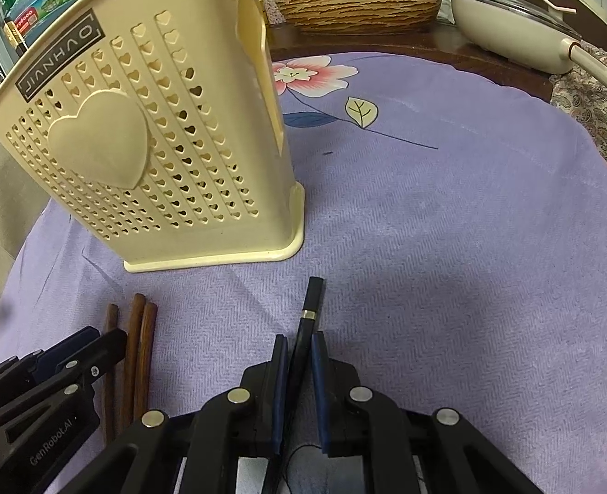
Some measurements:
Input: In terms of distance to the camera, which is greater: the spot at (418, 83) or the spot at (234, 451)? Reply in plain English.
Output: The spot at (418, 83) is further.
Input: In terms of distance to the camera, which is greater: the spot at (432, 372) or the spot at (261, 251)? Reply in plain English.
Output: The spot at (261, 251) is further.
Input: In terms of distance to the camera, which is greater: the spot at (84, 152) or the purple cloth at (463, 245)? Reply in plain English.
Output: The purple cloth at (463, 245) is further.
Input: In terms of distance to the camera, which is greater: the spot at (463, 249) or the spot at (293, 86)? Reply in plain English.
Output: The spot at (293, 86) is further.
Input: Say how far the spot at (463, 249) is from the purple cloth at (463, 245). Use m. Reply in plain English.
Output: It comes to 0.003 m.
